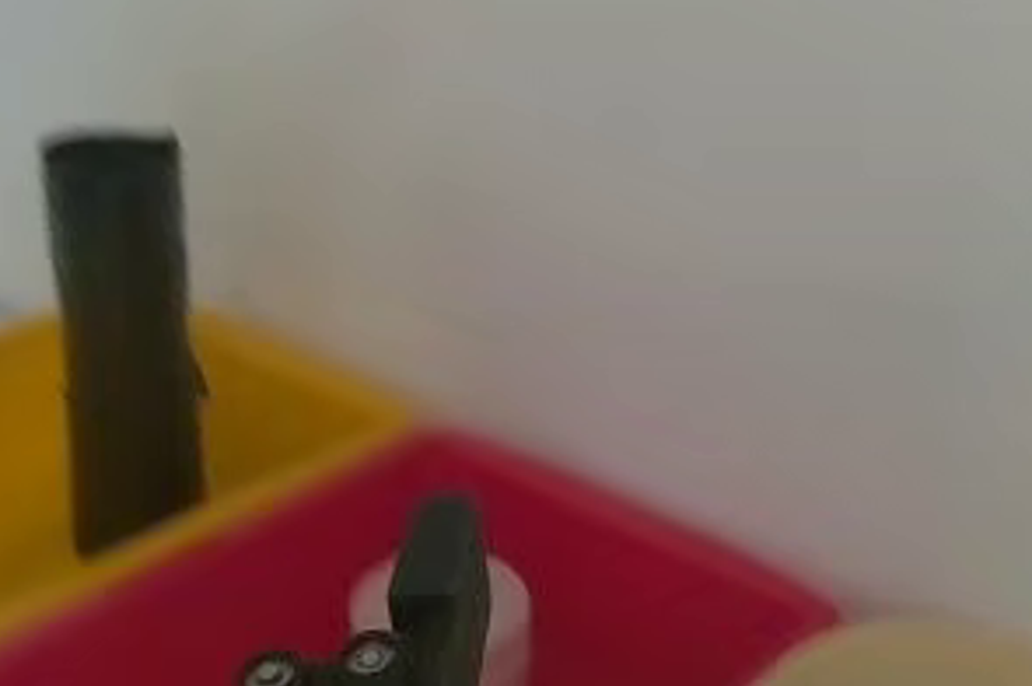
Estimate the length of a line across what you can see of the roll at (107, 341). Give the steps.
Physical span ~ 3.9 cm
Opposite edges: (64, 345), (186, 335)
Span in pixels = sqrt((186 - 64)**2 + (345 - 335)**2) = 122 px
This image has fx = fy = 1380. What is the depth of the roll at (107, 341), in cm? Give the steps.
Depth = focal length * physical span / span in pixels = 1380 * 3.9 / 122 = 44.1 cm
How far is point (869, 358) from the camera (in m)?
0.419
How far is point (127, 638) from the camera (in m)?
0.400
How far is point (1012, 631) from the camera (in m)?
0.414
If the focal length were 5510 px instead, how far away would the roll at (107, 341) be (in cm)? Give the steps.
Depth = focal length * physical span / span in pixels = 5510 * 3.9 / 122 = 176.1 cm
